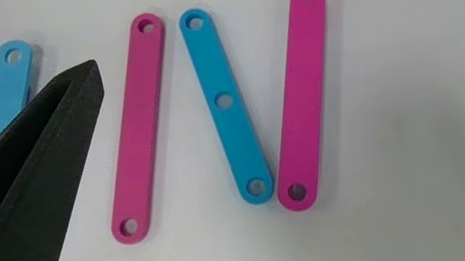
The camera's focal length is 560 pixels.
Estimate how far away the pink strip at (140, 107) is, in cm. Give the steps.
Actual span ≈ 12.9 cm
Endpoints: (128, 243), (150, 13)
Apparent span = √((150 - 128)² + (243 - 13)²) = 231 px
Depth = focal length · actual span / apparent span = 560 · 12.9 / 231 = 31.3 cm
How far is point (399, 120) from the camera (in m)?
0.296
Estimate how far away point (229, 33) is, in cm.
31.9
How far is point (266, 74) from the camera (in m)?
0.309
